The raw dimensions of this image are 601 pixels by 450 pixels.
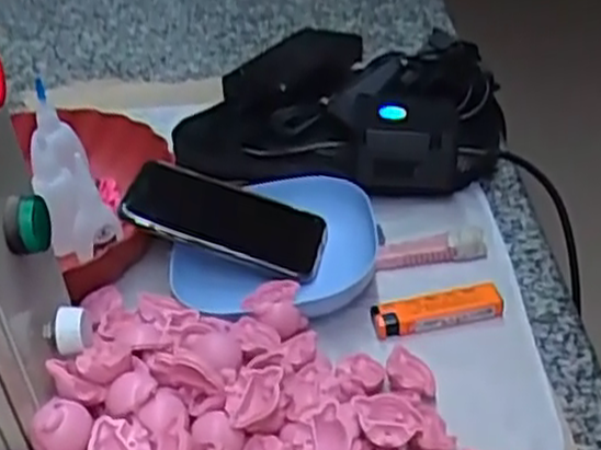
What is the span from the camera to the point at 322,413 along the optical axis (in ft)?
1.415

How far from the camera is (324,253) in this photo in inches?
22.80

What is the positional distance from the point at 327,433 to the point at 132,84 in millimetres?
552

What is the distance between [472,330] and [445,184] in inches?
5.46

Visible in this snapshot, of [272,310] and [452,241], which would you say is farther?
[452,241]

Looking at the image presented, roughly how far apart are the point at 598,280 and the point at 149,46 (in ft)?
2.630

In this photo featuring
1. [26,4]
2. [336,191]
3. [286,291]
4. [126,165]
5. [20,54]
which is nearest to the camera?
[286,291]

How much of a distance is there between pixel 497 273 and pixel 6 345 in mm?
321

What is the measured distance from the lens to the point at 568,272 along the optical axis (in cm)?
56.1

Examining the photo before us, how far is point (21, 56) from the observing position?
1007 millimetres

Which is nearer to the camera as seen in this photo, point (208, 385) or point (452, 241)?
point (208, 385)

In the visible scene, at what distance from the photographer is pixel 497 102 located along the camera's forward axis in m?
0.742

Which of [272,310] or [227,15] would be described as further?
[227,15]

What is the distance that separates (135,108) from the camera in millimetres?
855

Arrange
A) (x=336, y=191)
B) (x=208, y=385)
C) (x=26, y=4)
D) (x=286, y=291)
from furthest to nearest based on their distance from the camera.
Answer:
(x=26, y=4) → (x=336, y=191) → (x=286, y=291) → (x=208, y=385)

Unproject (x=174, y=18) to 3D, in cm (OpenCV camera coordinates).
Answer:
(-16.2, -26.7, 108.1)

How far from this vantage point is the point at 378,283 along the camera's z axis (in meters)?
0.567

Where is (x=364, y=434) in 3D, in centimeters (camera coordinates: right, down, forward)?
(3.3, 10.8, 43.2)

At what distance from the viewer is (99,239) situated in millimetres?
597

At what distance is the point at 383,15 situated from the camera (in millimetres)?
1038

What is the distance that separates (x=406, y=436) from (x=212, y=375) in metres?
0.104

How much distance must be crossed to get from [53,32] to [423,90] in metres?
0.556

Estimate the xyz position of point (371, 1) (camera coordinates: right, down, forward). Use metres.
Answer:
(0.084, -0.266, 1.006)
